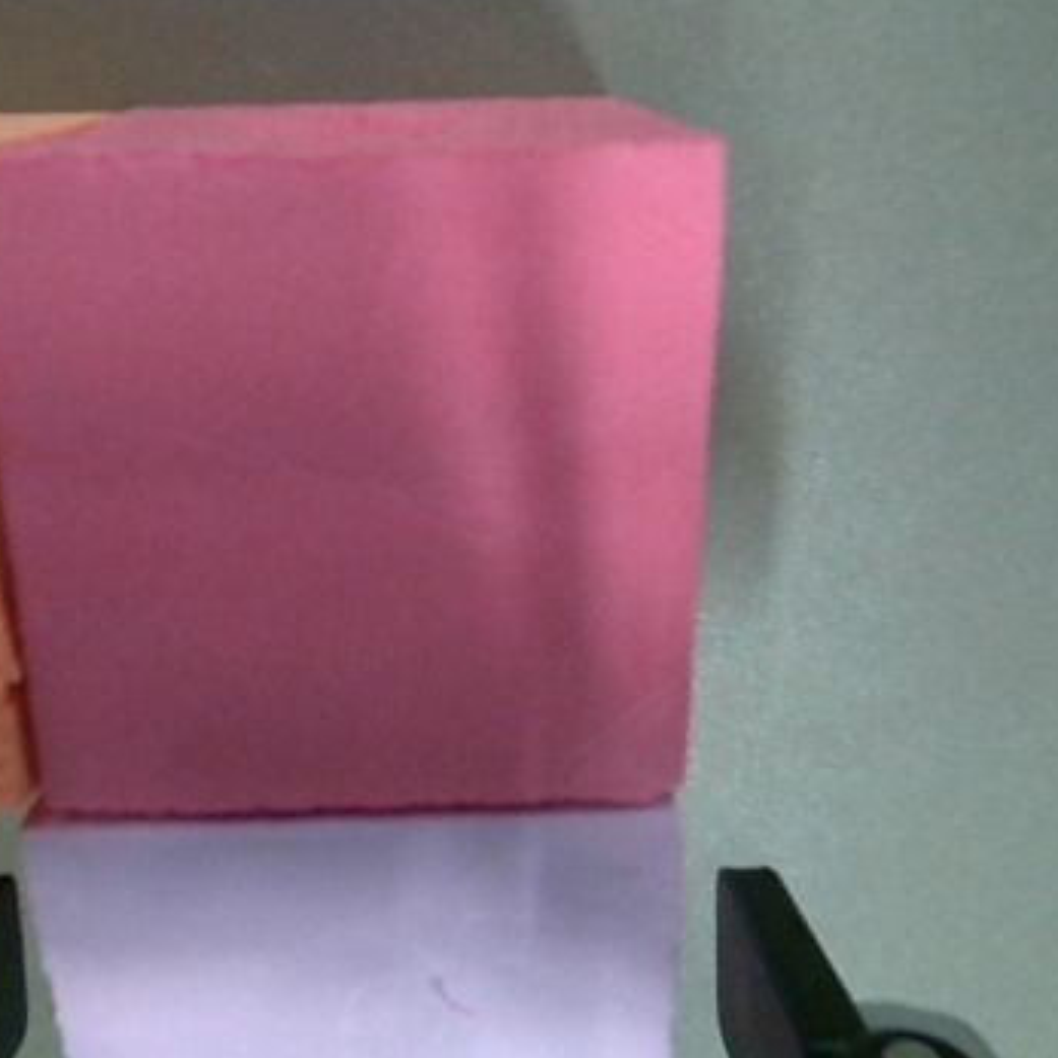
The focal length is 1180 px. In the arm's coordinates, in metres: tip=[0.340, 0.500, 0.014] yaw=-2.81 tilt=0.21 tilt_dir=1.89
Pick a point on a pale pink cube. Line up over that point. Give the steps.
Pale pink cube: pixel (349, 1001)
Spot straight below the gripper: (371, 885)
Gap right in the picture ~ 0.000 m
Gap up in the picture ~ 0.022 m (measured parallel to the ground, though from here the point appears below the landing spot)
Picture right, in the arm's axes = (cos(yaw), sin(yaw)) = (cos(-2.81), sin(-2.81)) = (-0.946, -0.326)
Picture up, in the arm's axes = (-sin(yaw), cos(yaw)) = (0.326, -0.946)
Move = gap right * picture right + gap up * picture up = 0.000 * (-0.946, -0.326) + 0.022 * (0.326, -0.946) = (0.007, -0.021) m
New position = tip + move = (0.340, 0.500) + (0.007, -0.021) = (0.347, 0.479) m
Distance to move = sqrt(0.007**2 + (-0.021)**2) = 0.022 m
Lined up before moving (within 0.02 m)? 0.022 >= 0.02, so no
